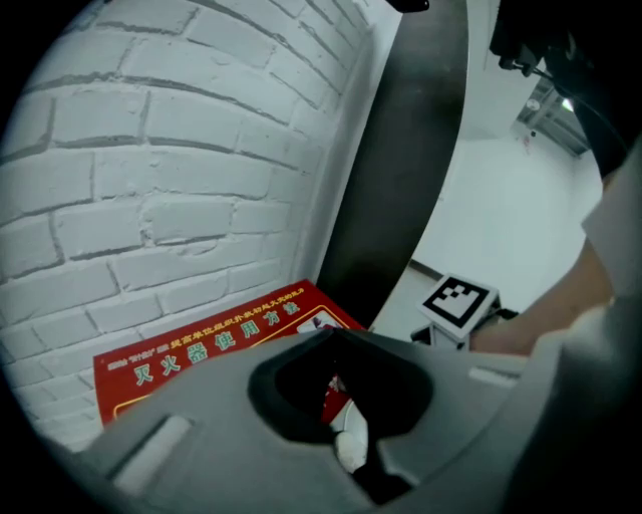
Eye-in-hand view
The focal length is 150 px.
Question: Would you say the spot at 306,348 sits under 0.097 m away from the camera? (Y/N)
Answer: Y

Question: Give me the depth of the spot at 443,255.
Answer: 2.173 m

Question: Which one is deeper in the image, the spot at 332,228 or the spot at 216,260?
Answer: the spot at 332,228

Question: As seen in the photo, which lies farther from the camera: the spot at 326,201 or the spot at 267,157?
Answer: the spot at 326,201

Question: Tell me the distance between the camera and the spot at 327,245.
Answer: 0.381 m

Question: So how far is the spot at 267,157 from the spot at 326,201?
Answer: 0.162 m

